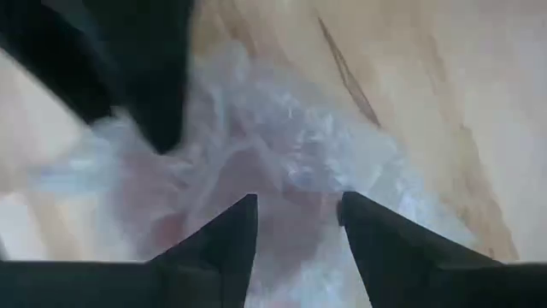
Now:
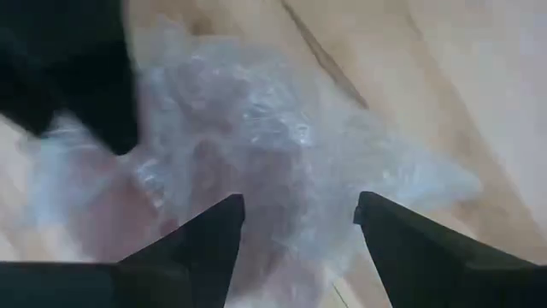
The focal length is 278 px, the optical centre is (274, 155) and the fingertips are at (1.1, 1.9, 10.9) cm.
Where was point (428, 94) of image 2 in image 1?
[440, 125]
